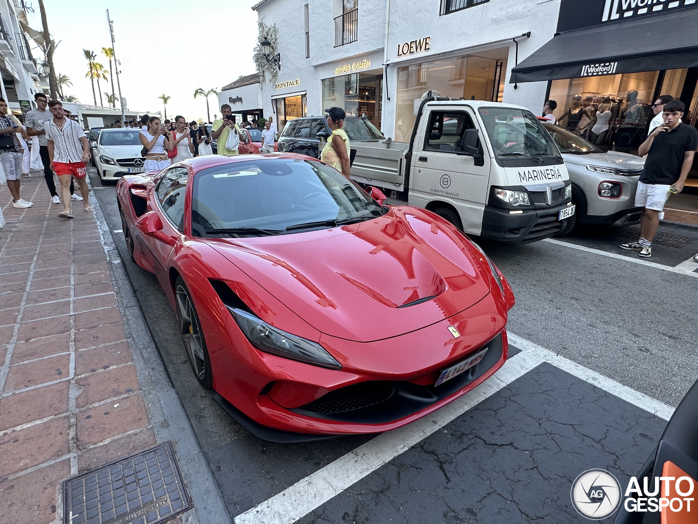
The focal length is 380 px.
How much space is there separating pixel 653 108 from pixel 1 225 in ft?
34.8

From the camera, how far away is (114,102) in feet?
202

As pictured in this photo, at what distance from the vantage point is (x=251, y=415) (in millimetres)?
1799

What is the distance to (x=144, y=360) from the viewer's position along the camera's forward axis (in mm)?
2738

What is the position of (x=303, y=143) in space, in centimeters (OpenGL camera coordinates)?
(-124, 319, -1028)

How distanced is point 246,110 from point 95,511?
2969 cm

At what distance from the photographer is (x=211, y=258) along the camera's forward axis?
2.28 metres

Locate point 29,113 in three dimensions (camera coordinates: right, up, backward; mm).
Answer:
(-6499, 3015, -7738)

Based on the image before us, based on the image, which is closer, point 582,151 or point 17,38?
point 582,151

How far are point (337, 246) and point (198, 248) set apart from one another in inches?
35.0

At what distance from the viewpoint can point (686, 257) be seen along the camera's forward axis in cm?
513

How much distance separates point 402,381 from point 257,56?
25694 mm

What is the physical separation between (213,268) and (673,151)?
5.85m

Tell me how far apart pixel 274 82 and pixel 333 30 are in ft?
22.6

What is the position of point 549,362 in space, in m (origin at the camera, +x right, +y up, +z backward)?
(1.46, -0.73, -2.78)

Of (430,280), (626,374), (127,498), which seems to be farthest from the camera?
(626,374)

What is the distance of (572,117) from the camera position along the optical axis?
977 cm

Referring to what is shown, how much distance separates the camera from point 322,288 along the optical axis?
2.04m

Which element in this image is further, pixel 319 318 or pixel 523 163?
pixel 523 163

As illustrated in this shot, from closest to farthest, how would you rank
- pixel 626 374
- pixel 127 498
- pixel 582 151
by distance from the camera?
pixel 127 498, pixel 626 374, pixel 582 151

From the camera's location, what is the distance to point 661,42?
7.03 m

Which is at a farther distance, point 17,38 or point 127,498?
point 17,38

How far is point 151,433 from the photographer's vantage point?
2.09m
